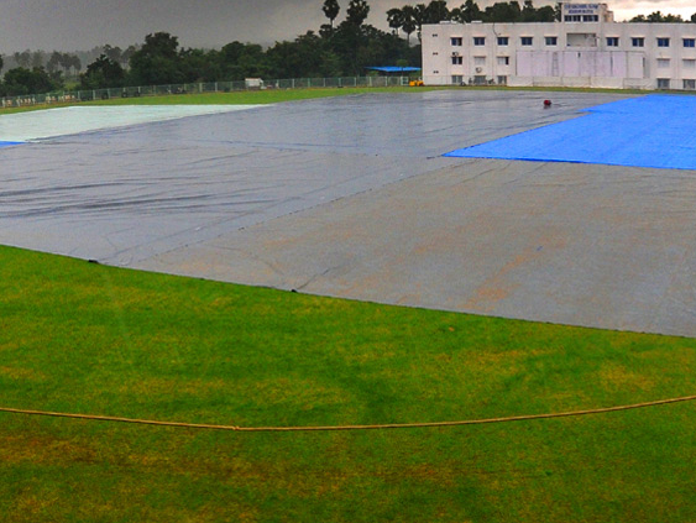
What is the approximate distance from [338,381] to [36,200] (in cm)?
1968

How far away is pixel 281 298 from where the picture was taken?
762 inches

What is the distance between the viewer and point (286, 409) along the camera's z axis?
45.5 feet

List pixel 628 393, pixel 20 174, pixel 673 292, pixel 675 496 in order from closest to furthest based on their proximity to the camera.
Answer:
1. pixel 675 496
2. pixel 628 393
3. pixel 673 292
4. pixel 20 174

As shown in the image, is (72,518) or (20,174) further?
(20,174)

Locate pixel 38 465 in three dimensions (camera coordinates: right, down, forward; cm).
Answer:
(-434, 290, 1248)

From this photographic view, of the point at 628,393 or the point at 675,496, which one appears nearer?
the point at 675,496

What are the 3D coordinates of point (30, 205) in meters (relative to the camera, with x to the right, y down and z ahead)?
(-10.63, -1.83, 30.18)

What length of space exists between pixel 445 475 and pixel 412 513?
1050 mm

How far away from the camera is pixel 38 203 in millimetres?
30482

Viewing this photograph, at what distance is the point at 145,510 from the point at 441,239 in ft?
45.7

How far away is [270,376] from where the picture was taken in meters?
15.2

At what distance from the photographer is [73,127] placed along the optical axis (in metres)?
54.5

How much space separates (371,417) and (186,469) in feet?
9.73

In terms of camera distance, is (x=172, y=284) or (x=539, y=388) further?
(x=172, y=284)

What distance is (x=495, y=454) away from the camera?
39.8ft

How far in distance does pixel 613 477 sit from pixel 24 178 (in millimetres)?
29764

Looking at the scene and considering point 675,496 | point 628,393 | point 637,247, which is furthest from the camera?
point 637,247

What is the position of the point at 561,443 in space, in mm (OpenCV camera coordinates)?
(3137, 2667, 12355)

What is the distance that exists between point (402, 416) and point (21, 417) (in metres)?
6.03

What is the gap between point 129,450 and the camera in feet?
42.0

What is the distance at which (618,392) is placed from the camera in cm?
1386

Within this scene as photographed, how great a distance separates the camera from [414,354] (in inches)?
625
